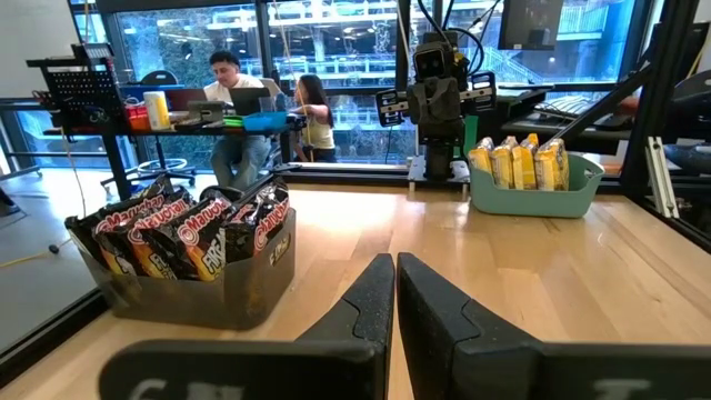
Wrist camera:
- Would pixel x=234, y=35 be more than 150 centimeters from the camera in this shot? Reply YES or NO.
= YES.
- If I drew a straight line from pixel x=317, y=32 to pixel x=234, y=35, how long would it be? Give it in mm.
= 758
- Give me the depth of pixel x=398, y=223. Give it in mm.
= 587
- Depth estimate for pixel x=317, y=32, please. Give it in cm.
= 315.9
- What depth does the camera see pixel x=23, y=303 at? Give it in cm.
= 182.9
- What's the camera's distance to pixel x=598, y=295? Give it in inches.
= 15.5
